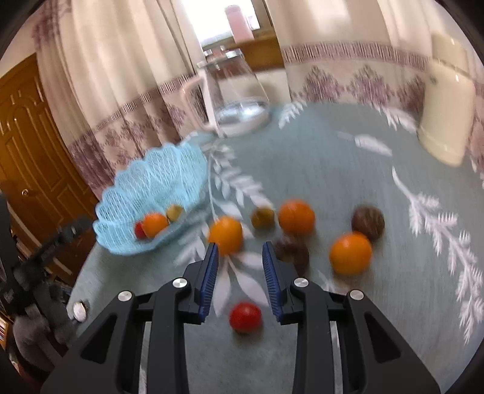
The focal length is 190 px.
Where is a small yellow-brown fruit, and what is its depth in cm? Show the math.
Pixel: (263, 216)
Edges: (262, 207), (262, 228)
Span in the image = 228 − 207 = 21 px
Real span ≈ 2.4 cm
Distance = focal length × real span ÷ span in the image = 190 × 2.4 ÷ 21 = 21.7 cm
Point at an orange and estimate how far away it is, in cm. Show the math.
Pixel: (226, 232)
Edges: (215, 222), (239, 249)
Span in the image = √((239 − 215)² + (249 − 222)²) = 36 px
Real span ≈ 4.0 cm
Distance = focal length × real span ÷ span in the image = 190 × 4.0 ÷ 36 = 21.1 cm
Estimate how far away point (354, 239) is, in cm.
14.2
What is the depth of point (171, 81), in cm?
54.1
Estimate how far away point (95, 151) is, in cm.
106.4
